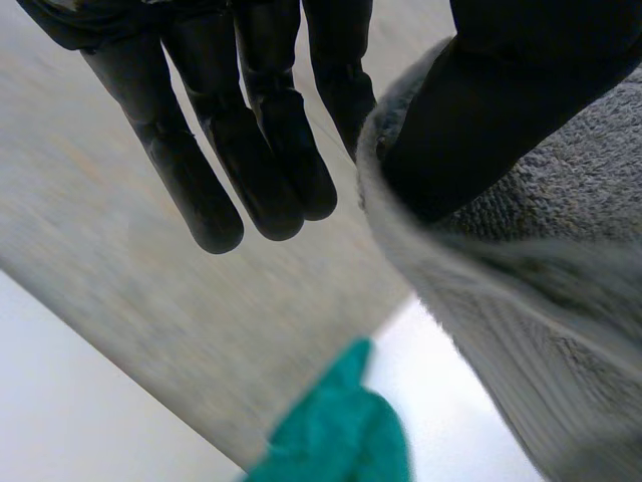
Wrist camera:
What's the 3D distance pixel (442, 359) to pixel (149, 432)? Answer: 0.480 m
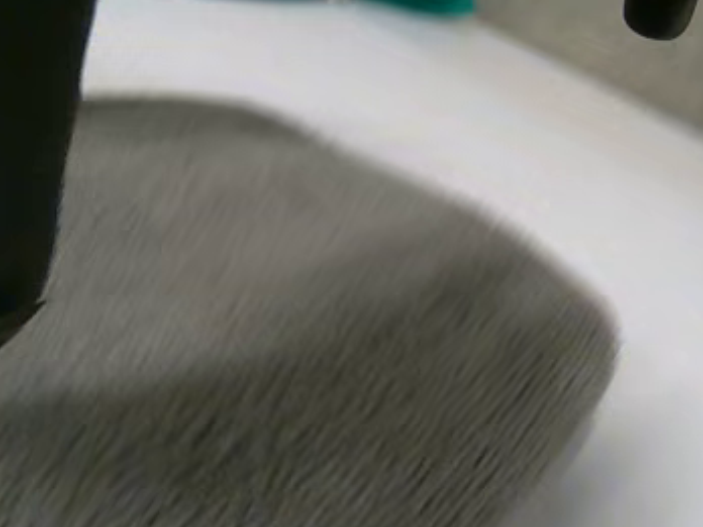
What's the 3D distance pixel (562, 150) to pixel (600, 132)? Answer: 0.081 m
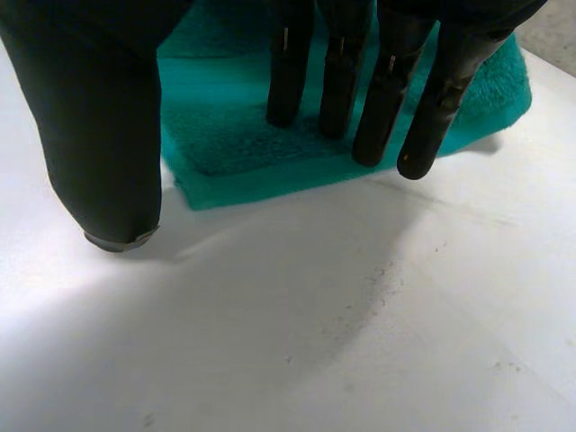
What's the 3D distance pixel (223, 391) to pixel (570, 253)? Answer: 0.181 m
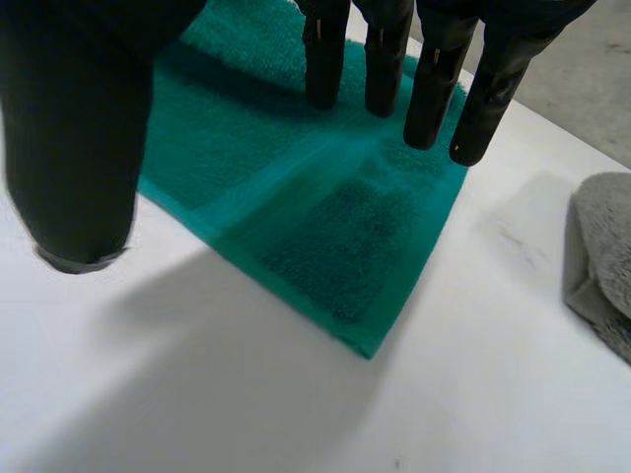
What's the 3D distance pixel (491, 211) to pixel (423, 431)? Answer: 0.186 m
